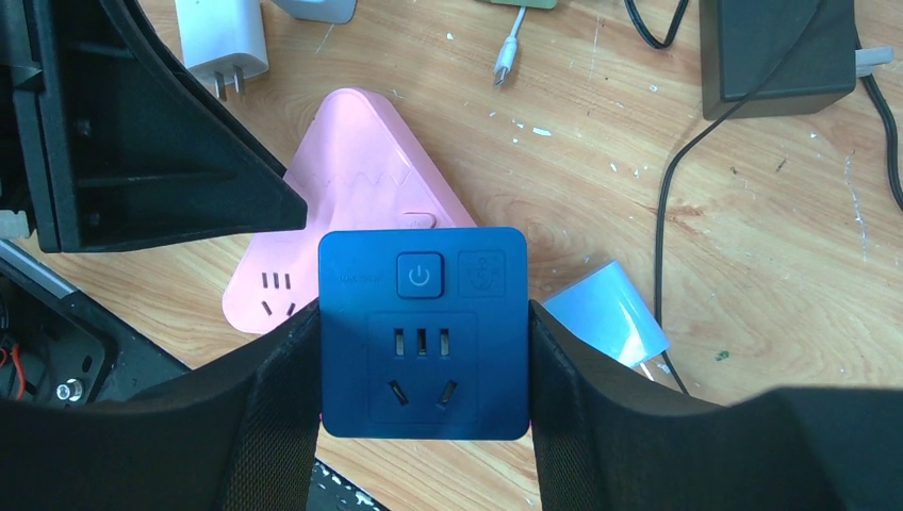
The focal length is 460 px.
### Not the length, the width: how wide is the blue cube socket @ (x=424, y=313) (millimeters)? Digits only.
57

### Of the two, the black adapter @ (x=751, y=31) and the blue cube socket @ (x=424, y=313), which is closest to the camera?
blue cube socket

